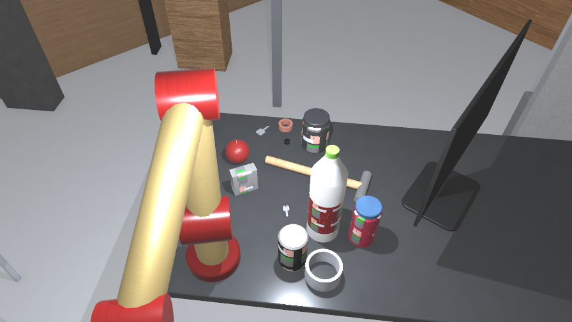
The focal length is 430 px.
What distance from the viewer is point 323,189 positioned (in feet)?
3.238

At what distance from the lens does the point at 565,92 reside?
2024 millimetres

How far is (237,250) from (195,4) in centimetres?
205.7

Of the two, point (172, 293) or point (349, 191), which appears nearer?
point (172, 293)

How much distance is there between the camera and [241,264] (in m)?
1.098

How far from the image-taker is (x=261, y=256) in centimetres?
111.4

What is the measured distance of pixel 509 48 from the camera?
0.979m

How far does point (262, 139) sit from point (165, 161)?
2.151ft

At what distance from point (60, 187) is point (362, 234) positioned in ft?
6.101

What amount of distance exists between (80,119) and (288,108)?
1.317 m

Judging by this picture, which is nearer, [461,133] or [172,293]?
[461,133]

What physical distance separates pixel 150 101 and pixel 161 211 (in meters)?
2.211

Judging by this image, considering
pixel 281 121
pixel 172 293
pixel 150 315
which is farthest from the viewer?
pixel 281 121

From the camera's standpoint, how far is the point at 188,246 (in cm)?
109.7

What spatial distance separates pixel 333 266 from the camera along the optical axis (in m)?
1.096

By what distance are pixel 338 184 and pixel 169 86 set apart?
428 millimetres

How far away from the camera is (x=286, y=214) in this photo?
1.205m

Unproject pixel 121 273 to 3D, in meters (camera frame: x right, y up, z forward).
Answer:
(-0.755, -0.515, 1.954)

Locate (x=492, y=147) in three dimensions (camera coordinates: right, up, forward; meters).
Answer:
(0.681, 0.045, 1.402)

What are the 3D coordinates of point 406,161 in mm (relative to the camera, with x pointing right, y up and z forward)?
(385, -1, 1355)

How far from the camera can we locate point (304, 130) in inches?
52.04

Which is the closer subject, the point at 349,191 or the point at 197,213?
the point at 197,213

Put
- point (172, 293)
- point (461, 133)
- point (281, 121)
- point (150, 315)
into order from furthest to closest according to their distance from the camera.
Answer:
point (281, 121), point (172, 293), point (461, 133), point (150, 315)
